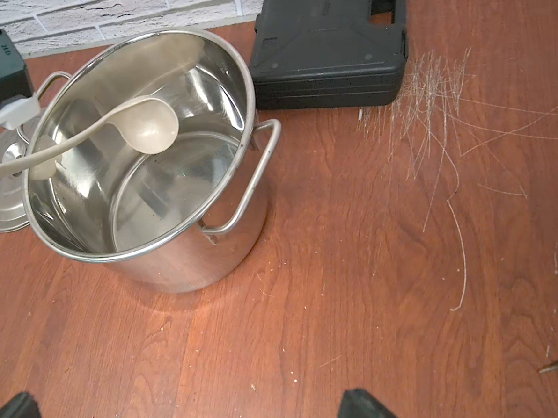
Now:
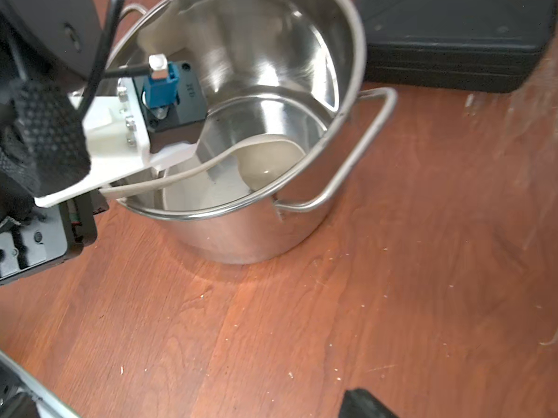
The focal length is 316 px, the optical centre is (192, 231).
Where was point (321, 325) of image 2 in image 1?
[273, 333]
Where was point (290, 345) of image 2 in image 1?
[249, 359]
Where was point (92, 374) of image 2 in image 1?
out of view
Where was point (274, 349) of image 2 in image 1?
[234, 366]
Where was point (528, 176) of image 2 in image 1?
[415, 170]
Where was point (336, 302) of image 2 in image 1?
[282, 309]
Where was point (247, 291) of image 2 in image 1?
[202, 315]
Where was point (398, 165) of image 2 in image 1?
[314, 177]
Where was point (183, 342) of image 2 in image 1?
[150, 378]
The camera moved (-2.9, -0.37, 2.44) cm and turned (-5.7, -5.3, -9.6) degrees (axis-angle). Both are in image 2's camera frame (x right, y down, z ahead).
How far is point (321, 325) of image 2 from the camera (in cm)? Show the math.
In image 1: (273, 333)
Lens distortion: small, but non-square pixels can throw off triangulation
Estimated depth ~ 33.7 cm
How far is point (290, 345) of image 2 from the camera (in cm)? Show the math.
In image 1: (249, 359)
Lens distortion: small, but non-square pixels can throw off triangulation
Estimated depth ~ 34.1 cm
